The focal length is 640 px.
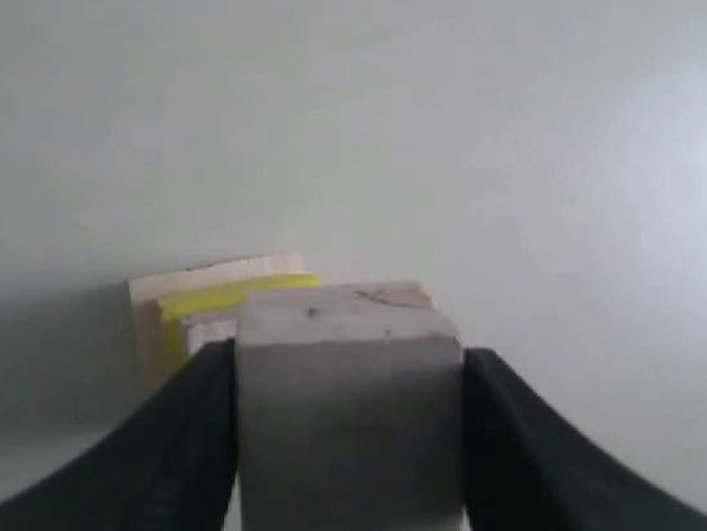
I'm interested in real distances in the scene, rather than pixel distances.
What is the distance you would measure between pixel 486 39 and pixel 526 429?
38.6 cm

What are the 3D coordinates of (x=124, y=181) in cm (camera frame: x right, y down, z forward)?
(-12.8, -4.7, 35.6)

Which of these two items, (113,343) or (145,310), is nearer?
(145,310)

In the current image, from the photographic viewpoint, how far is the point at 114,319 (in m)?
0.354

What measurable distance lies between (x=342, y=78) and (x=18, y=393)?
0.837ft

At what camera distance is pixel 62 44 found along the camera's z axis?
1.141 ft

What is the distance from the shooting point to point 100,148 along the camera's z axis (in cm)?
35.3

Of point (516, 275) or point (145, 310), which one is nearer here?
point (145, 310)

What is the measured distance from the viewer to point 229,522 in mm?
372

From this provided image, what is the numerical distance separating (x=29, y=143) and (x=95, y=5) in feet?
0.283

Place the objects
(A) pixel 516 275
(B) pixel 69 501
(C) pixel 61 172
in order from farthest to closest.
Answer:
(A) pixel 516 275, (C) pixel 61 172, (B) pixel 69 501

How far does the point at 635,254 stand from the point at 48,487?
0.450 meters

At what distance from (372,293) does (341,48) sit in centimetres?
29.8

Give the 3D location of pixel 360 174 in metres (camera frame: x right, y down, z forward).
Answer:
(0.004, -0.057, 0.397)

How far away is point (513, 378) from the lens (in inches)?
4.16

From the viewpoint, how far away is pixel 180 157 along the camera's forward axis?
36.5cm

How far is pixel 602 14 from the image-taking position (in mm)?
455

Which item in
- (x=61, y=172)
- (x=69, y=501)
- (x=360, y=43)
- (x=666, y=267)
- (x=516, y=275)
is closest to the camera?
(x=69, y=501)

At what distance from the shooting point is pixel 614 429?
0.448 meters

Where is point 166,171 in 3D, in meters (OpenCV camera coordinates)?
(-0.107, -0.054, 0.363)

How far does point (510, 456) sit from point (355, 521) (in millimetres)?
35

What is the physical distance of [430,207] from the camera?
41.1cm

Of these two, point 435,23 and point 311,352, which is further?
point 435,23
